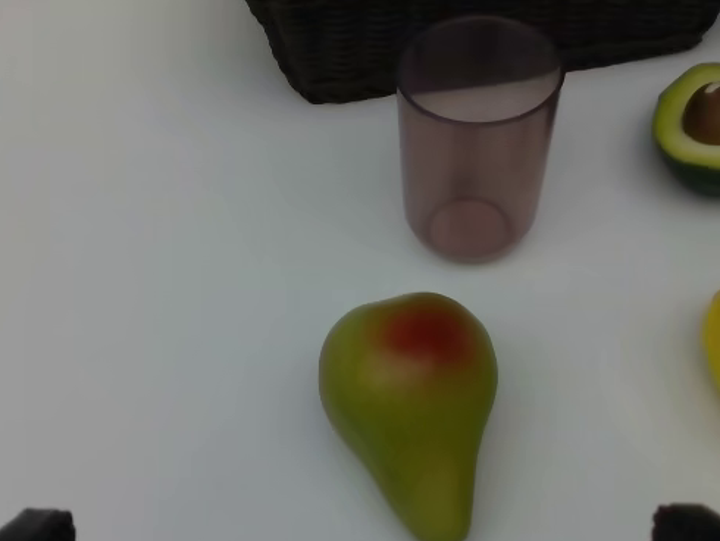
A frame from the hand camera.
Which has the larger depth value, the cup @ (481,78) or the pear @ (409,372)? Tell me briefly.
The cup is the farther one.
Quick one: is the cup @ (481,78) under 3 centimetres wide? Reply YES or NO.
NO
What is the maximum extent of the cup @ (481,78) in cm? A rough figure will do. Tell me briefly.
It's 11 centimetres long.
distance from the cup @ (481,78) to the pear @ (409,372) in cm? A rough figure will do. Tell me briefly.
My estimate is 14 centimetres.
